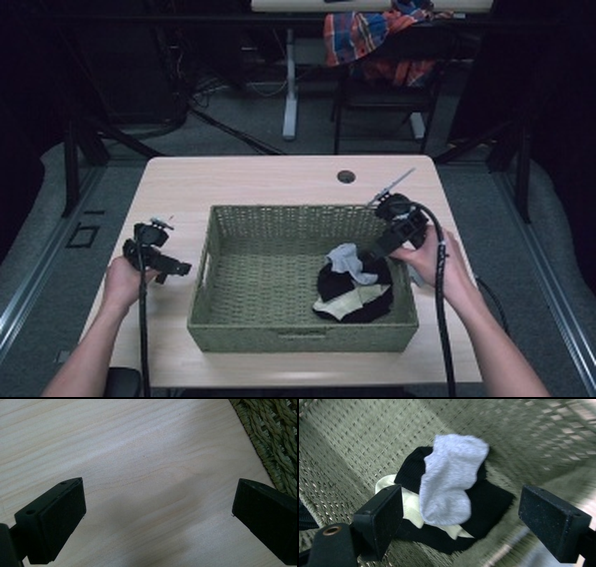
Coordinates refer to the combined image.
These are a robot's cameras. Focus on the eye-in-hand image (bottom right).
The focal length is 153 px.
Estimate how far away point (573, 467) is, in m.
0.147
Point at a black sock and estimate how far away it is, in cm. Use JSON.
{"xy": [490, 500], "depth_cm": 20.2}
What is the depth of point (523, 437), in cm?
19.0
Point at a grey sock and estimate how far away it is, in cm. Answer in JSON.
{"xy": [449, 479], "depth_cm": 18.4}
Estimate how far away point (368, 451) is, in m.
0.257
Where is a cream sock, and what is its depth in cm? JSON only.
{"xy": [409, 502], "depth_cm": 21.5}
